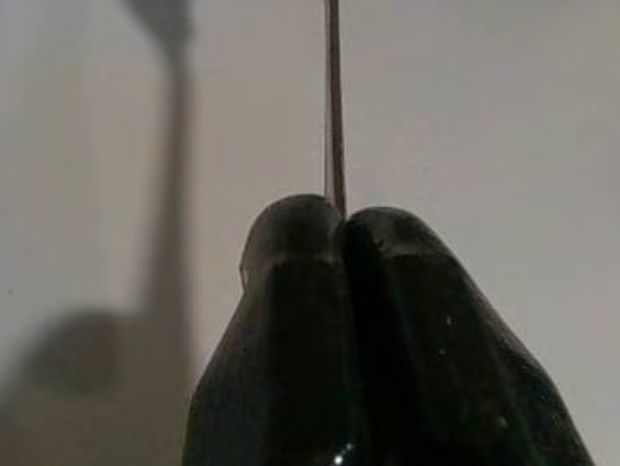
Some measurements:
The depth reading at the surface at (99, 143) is 13.5 centimeters.
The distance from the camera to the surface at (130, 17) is 16.5 centimeters.
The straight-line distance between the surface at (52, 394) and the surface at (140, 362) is 1.4 centimeters.
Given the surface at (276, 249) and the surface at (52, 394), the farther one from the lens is the surface at (52, 394).
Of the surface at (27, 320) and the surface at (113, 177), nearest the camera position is the surface at (27, 320).
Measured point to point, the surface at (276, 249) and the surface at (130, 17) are 11.2 centimeters apart.
